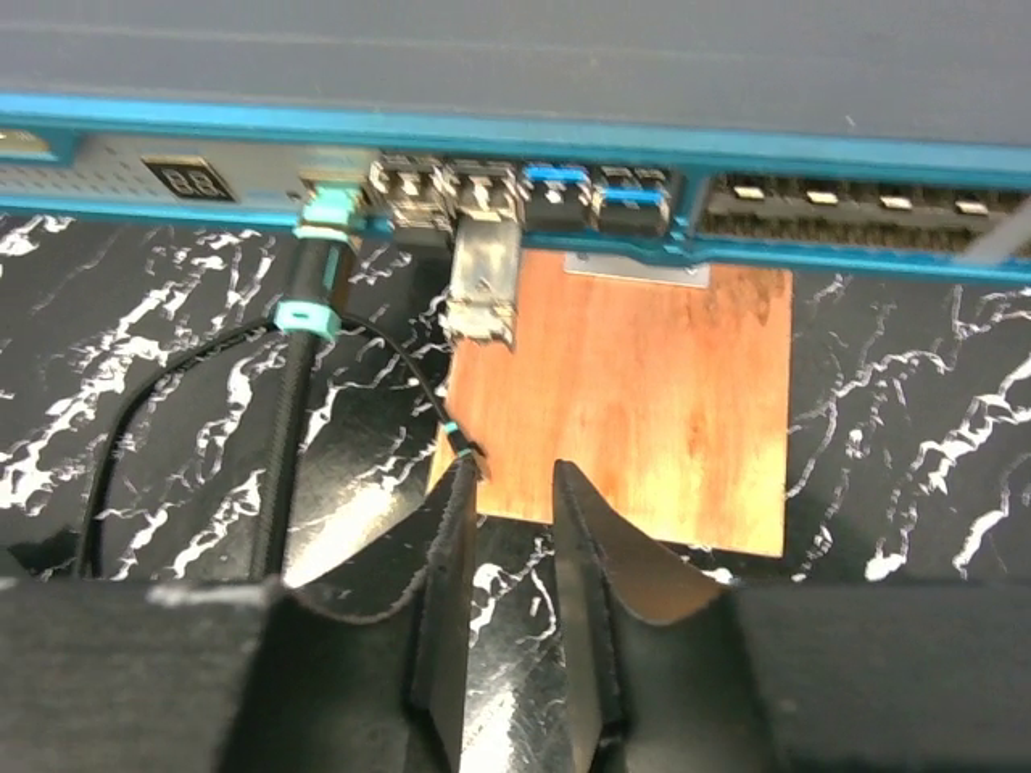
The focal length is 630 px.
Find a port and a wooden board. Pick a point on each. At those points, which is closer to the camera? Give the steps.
Port: at (849, 213), depth: about 12.6 cm
Wooden board: at (653, 385), depth: about 41.5 cm
Depths: 12.6 < 41.5
Closer: port
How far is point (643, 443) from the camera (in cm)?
40.4
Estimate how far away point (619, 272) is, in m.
0.43
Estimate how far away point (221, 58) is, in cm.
12.2
